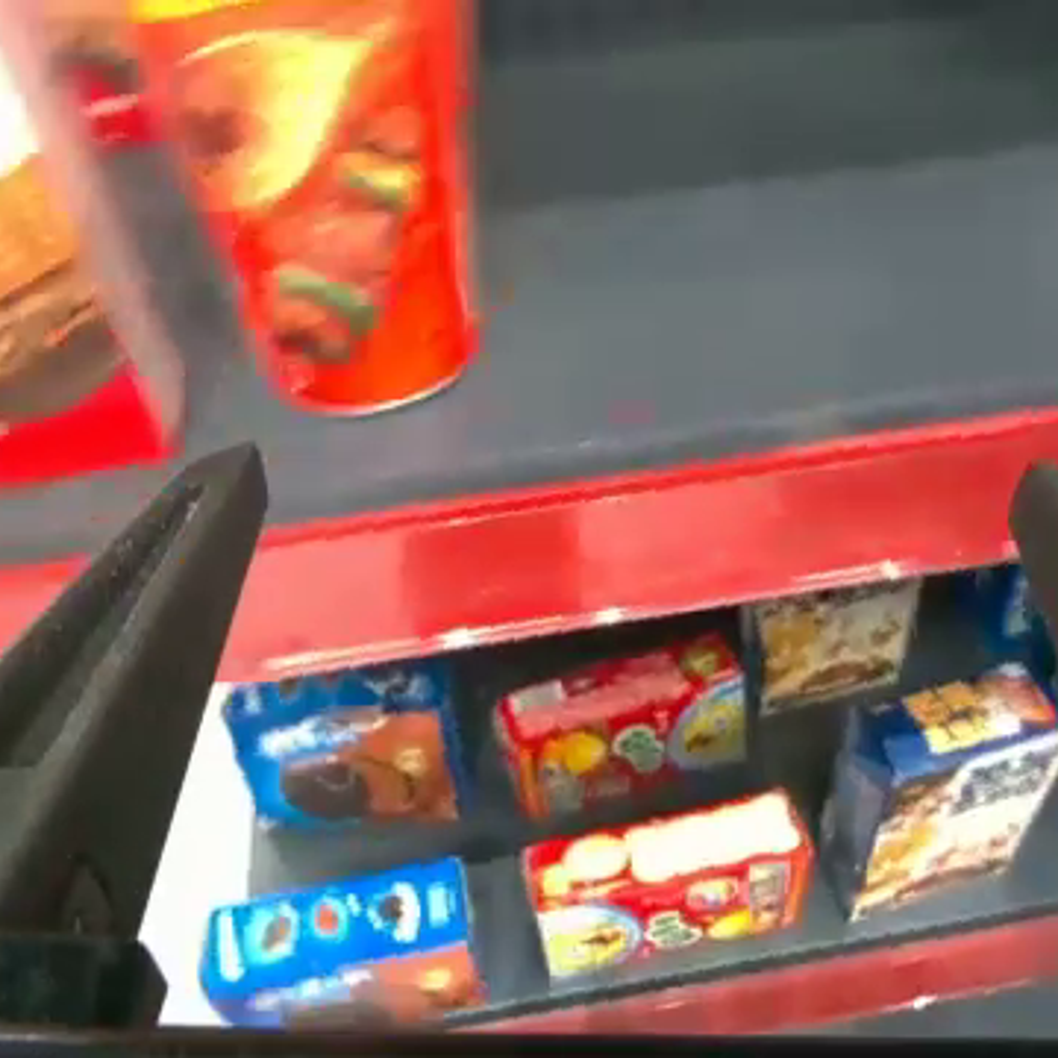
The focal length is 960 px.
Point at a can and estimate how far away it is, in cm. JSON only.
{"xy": [310, 89], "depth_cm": 21.5}
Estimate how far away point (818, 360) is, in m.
0.28
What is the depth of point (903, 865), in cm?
55.0
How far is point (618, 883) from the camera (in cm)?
52.6
